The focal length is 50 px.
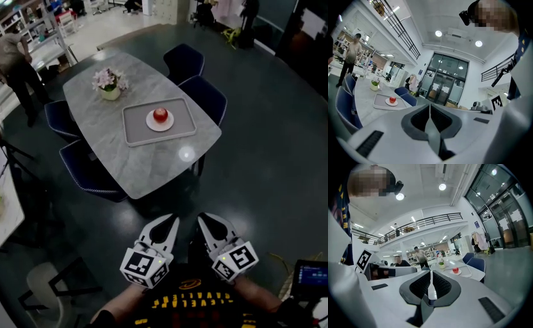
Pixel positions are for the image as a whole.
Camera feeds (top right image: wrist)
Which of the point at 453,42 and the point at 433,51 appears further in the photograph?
the point at 433,51

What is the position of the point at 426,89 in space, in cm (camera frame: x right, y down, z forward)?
(-34.1, 64.4, 414.9)

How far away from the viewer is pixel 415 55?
158.41 inches

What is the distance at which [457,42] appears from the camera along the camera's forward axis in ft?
9.971

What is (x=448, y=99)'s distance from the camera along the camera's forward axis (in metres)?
3.651

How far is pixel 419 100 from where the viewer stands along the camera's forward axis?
124.43 inches

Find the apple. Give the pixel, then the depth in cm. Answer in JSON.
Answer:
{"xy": [392, 99], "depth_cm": 46.6}

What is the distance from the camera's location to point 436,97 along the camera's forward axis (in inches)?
151.76

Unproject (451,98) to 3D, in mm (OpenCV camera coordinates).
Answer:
(1755, 1383, 3621)

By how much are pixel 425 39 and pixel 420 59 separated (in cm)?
211.7

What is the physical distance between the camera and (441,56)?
4448 millimetres

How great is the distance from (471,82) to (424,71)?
13.135ft

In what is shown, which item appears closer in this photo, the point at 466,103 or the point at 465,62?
the point at 466,103

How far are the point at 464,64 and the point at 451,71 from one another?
1480mm

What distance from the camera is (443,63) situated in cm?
427.9

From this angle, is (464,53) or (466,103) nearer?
(466,103)

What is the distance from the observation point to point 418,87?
11.411 ft

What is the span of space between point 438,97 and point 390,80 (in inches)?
192.15
